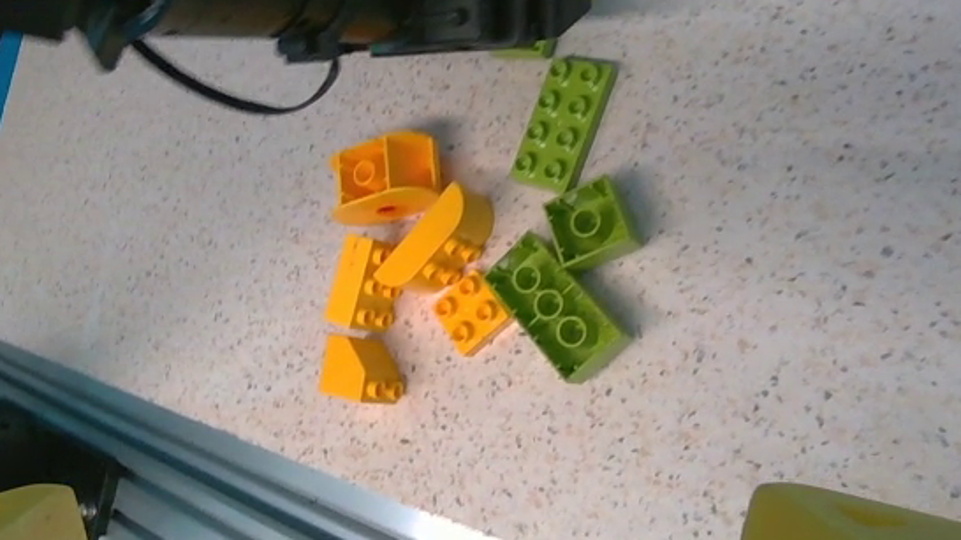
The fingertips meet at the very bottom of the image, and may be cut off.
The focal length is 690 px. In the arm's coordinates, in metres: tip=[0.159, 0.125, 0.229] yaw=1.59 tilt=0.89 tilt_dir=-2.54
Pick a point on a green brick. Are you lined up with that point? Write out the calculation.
Green brick: at (592, 224)
Spot straight below the gripper: (726, 463)
Offset right in the image ≈ -0.041 m
Offset up in the image ≈ 0.103 m
Image right, in the arm's axes = (cos(yaw), sin(yaw)) = (cos(1.59), sin(1.59)) = (-0.019, 1.000)
Image up, in the arm's axes = (-sin(yaw), cos(yaw)) = (-1.000, -0.019)
Move = offset right × image right + offset up × image up = -0.041 × (-0.019, 1.000) + 0.103 × (-1.000, -0.019) = (-0.102, -0.043) m
New position = tip + move = (0.159, 0.125) + (-0.102, -0.043) = (0.057, 0.082) m
Distance to move = √((-0.102)² + (-0.043)²) = 0.111 m
Lined up (within 0.02 m)? 0.111 ≥ 0.02, so no
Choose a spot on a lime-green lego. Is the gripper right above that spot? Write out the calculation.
Lime-green lego: at (579, 338)
Spot straight below the gripper: (726, 463)
Offset right in the image ≈ -0.051 m
Offset up in the image ≈ 0.053 m
Image right, in the arm's axes = (cos(yaw), sin(yaw)) = (cos(1.59), sin(1.59)) = (-0.019, 1.000)
Image up, in the arm's axes = (-sin(yaw), cos(yaw)) = (-1.000, -0.019)
Move = offset right × image right + offset up × image up = -0.051 × (-0.019, 1.000) + 0.053 × (-1.000, -0.019) = (-0.052, -0.052) m
New position = tip + move = (0.159, 0.125) + (-0.052, -0.052) = (0.107, 0.073) m
Distance to move = √((-0.052)² + (-0.052)²) = 0.074 m
Lined up (within 0.02 m)? 0.074 ≥ 0.02, so no
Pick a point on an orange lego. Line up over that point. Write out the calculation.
Orange lego: at (388, 176)
Spot straight below the gripper: (726, 463)
Offset right in the image ≈ -0.132 m
Offset up in the image ≈ 0.137 m
Image right, in the arm's axes = (cos(yaw), sin(yaw)) = (cos(1.59), sin(1.59)) = (-0.019, 1.000)
Image up, in the arm's axes = (-sin(yaw), cos(yaw)) = (-1.000, -0.019)
Move = offset right × image right + offset up × image up = -0.132 × (-0.019, 1.000) + 0.137 × (-1.000, -0.019) = (-0.134, -0.135) m
New position = tip + move = (0.159, 0.125) + (-0.134, -0.135) = (0.025, -0.010) m
Distance to move = √((-0.134)² + (-0.135)²) = 0.190 m
Lined up before the move (within 0.02 m)? 0.190 ≥ 0.02, so no
